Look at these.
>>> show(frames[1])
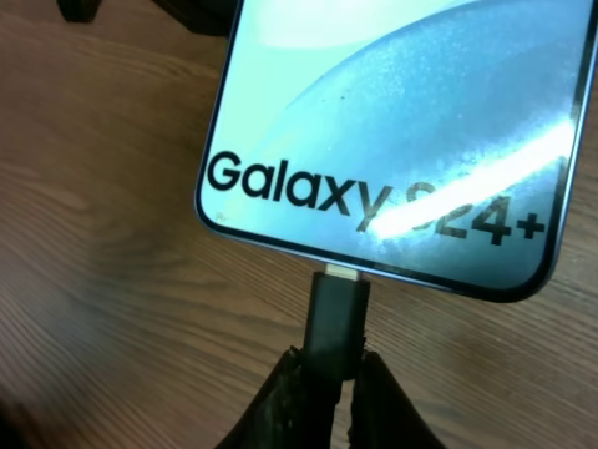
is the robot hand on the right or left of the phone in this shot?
left
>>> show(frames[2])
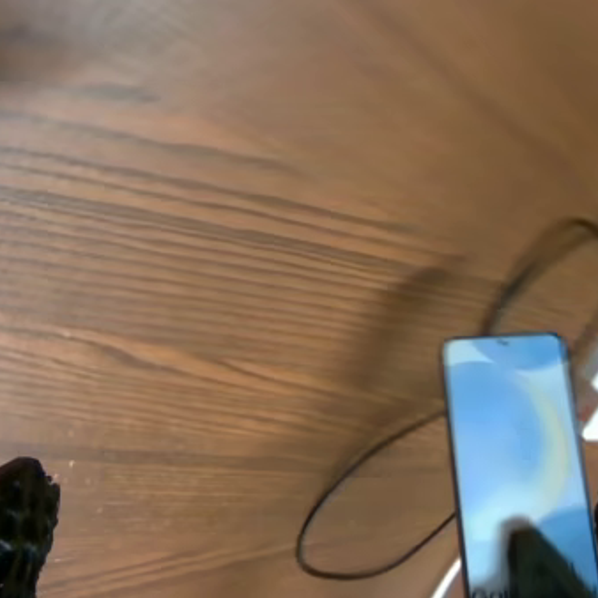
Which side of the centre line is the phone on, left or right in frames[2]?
right
